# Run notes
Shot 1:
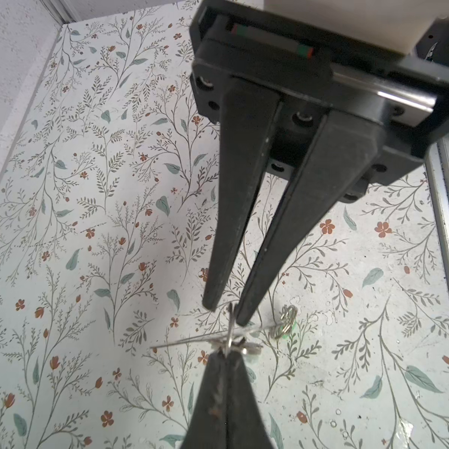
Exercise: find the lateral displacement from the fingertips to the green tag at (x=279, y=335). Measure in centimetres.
6.6 centimetres to the right.
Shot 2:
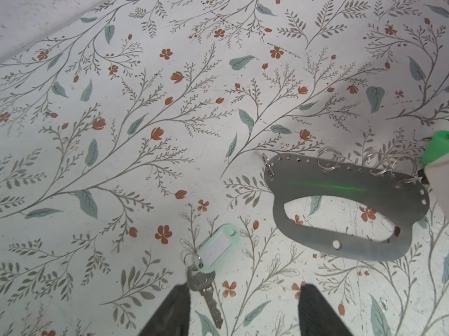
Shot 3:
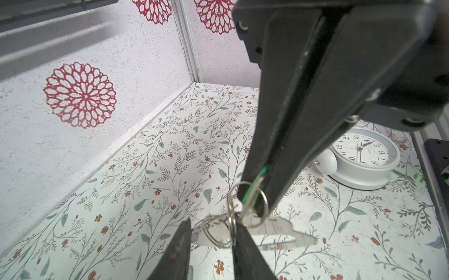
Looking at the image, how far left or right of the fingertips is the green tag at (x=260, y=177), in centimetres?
2.1 centimetres to the right.
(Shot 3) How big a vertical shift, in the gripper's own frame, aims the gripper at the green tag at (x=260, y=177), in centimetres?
4.4 centimetres up.
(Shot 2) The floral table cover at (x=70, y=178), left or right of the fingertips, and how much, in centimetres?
18.7 centimetres to the left.
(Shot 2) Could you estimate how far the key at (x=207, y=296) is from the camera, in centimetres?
Around 21.3 centimetres.
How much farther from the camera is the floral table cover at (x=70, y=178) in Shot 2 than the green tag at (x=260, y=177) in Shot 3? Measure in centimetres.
19.7 centimetres.
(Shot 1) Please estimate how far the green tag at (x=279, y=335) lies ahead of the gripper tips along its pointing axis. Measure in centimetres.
Around 14.4 centimetres.
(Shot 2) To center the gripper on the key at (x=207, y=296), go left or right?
Left.
